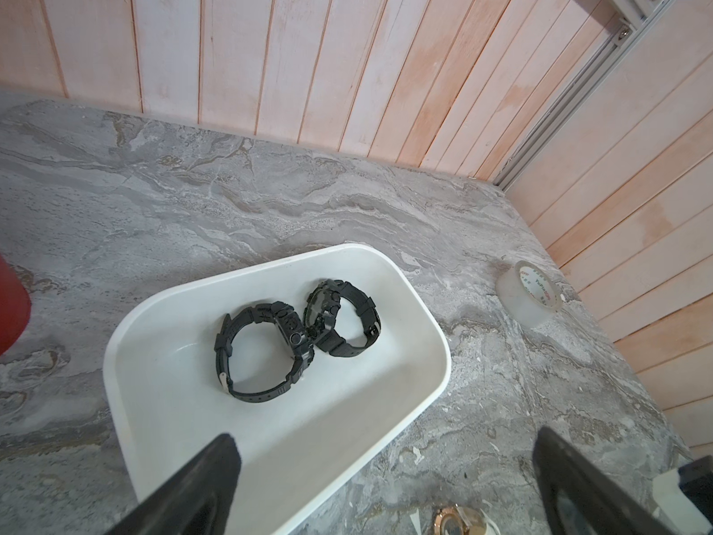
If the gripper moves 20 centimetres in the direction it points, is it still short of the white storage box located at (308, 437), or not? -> no
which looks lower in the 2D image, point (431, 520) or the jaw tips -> point (431, 520)
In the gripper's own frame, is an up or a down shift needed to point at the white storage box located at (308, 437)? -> down
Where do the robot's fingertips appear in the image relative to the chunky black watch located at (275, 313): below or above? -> below
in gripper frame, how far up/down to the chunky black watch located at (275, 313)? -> 5.3 centimetres down
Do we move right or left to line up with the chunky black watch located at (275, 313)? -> left
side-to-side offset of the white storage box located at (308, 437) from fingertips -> 6.4 centimetres left
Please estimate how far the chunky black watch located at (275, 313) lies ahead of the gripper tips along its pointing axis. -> about 14.8 centimetres
